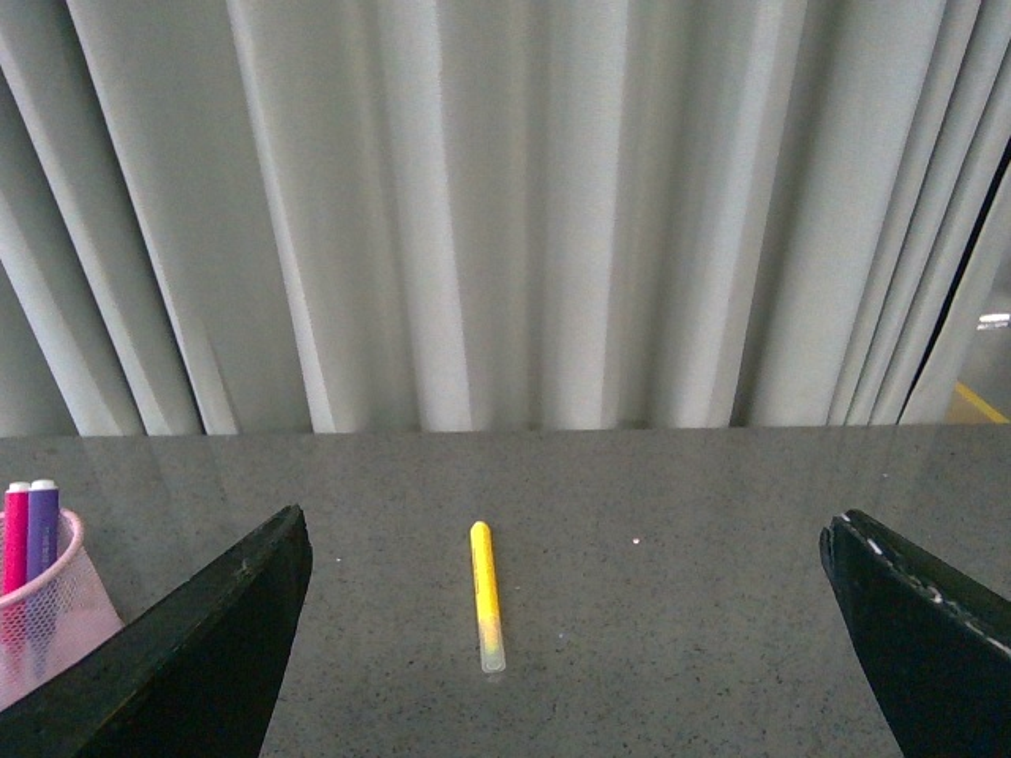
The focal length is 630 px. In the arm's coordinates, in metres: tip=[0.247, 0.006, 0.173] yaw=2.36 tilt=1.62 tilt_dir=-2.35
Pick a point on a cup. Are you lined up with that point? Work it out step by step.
Cup: at (48, 618)
Going straight down, the gripper lands: below the image
Offset right in the image ≈ -0.280 m
Offset up in the image ≈ 0.179 m
Image right, in the arm's axes = (cos(yaw), sin(yaw)) = (cos(2.36), sin(2.36)) = (-0.710, 0.704)
Image up, in the arm's axes = (-sin(yaw), cos(yaw)) = (-0.704, -0.710)
Move = offset right × image right + offset up × image up = -0.280 × (-0.710, 0.704) + 0.179 × (-0.704, -0.710) = (0.073, -0.324) m
New position = tip + move = (0.247, 0.006) + (0.073, -0.324) = (0.320, -0.318) m
Length of the move = √(0.073² + (-0.324)²) = 0.332 m
Lined up (within 0.02 m)? 0.332 ≥ 0.02, so no
